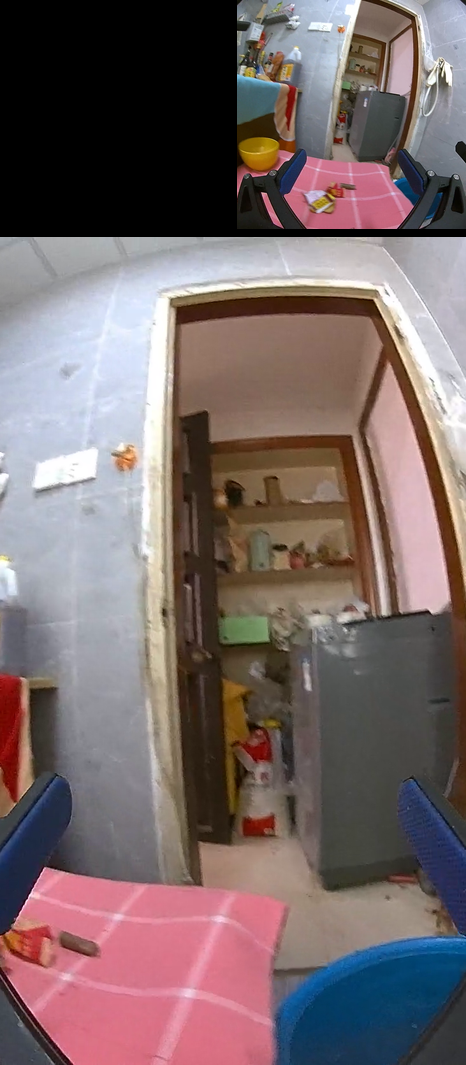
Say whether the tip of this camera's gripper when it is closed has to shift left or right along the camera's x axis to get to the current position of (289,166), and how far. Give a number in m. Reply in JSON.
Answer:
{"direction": "left", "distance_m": 0.050}

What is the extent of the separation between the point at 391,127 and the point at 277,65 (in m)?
1.261

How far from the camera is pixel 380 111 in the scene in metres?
1.170

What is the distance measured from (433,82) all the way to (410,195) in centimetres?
81.4

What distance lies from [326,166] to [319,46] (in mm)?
719

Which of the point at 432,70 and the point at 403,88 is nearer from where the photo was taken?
the point at 432,70

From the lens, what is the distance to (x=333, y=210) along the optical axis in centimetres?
15.8

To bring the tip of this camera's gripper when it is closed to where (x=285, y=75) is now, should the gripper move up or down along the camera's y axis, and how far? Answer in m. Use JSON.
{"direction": "up", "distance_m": 0.251}

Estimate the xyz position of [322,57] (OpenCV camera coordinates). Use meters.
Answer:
(-0.192, -0.382, 0.638)

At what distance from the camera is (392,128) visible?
48.80 inches

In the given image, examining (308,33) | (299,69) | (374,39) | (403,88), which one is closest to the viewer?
(299,69)

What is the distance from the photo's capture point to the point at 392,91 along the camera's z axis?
1.654 meters

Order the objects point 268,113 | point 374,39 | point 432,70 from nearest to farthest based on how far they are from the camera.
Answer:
point 268,113 → point 432,70 → point 374,39

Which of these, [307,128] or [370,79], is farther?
[370,79]

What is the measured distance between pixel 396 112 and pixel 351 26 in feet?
3.403

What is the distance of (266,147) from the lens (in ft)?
0.889

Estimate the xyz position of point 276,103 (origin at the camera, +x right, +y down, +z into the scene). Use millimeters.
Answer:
(-290, -45, 344)

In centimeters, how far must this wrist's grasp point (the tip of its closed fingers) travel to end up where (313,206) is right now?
15.8

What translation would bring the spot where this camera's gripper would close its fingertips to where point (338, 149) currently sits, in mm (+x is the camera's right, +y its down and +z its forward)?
(-187, 455, 1360)

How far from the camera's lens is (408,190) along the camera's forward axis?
0.398 meters

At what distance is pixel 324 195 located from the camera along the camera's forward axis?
0.534 ft

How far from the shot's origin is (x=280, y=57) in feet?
1.535

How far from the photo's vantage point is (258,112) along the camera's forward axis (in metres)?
0.241

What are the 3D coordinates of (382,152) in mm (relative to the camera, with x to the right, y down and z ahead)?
(386, 468, 1266)

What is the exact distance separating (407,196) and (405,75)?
4.597 ft

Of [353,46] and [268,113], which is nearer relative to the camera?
[268,113]

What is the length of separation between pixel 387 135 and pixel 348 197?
1.123 metres
